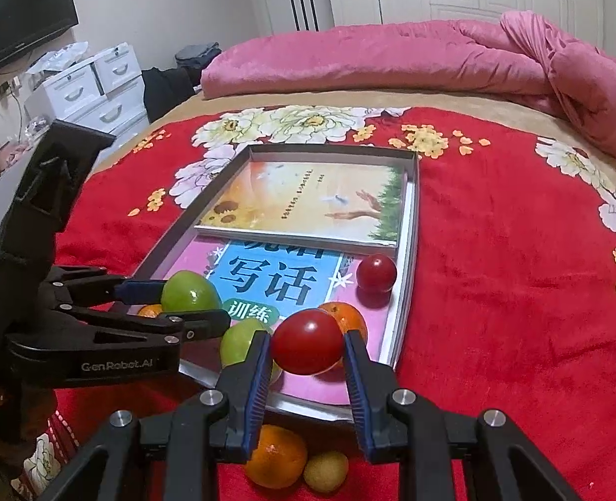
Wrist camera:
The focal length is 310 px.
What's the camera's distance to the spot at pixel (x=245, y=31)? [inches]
98.6
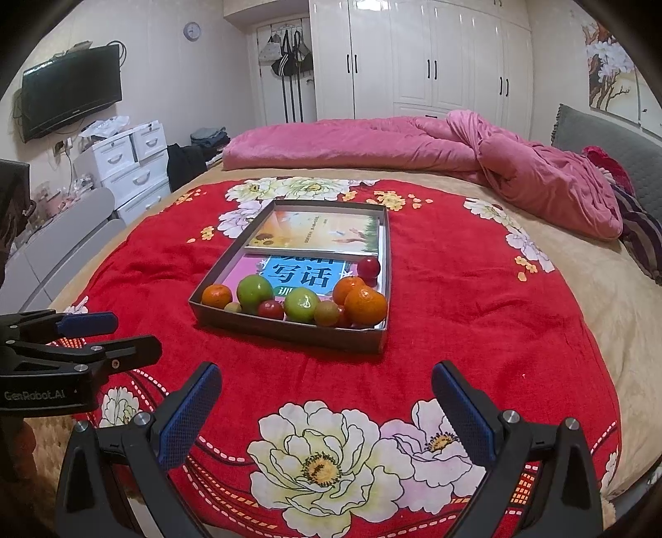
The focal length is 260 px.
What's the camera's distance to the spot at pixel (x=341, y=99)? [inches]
81.7
